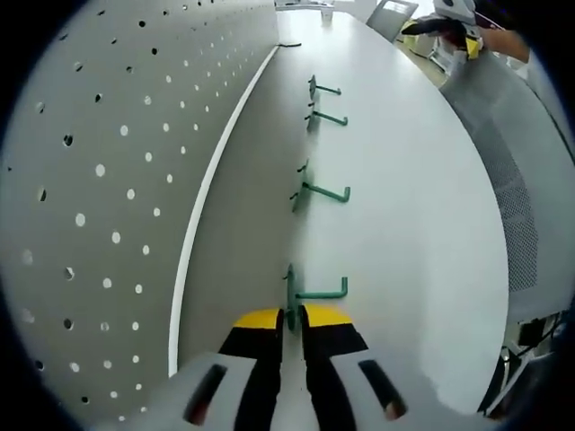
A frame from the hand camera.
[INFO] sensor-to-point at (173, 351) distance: 10.9 cm
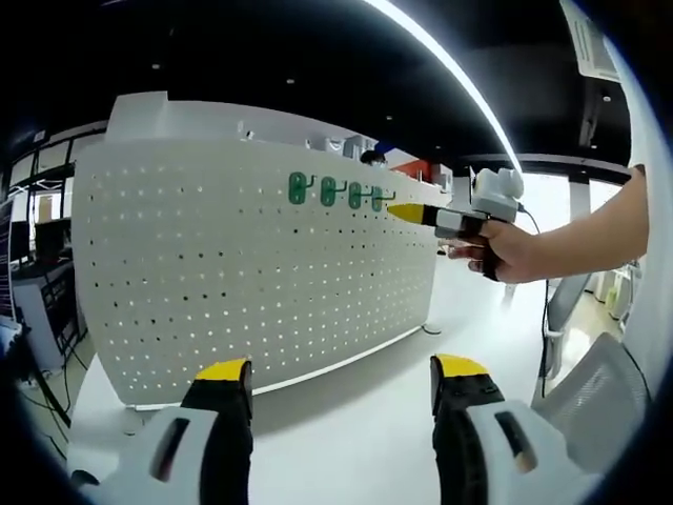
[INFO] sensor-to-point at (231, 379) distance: 8.1 cm
